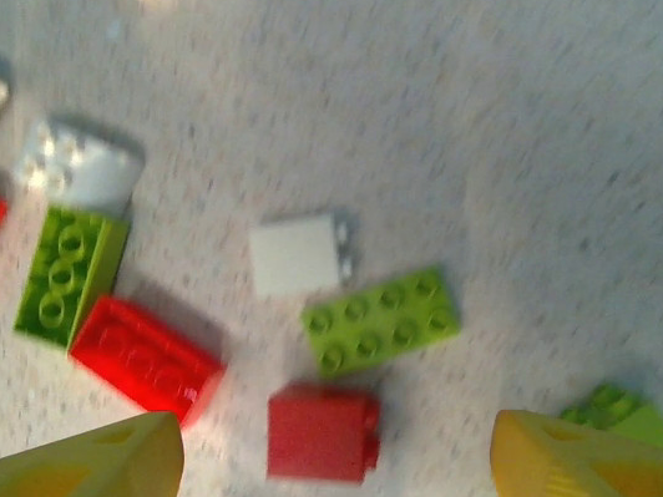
- Of the red brick seen at [323, 432] and the spot at pixel [152, 250], which one is farther from the camera?
= spot at pixel [152, 250]
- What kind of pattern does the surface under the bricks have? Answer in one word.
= Speckled
- depth of the spot at pixel [9, 278]
Give it in inches.
= 9.9
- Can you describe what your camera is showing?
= Red, green and white toy bricks are scattered on a pale speckled surface, with two yellowish gripper fingers at the bottom edge.
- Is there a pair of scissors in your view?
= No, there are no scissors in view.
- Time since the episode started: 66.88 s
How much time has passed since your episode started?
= 66.88 s have passed since the episode started.
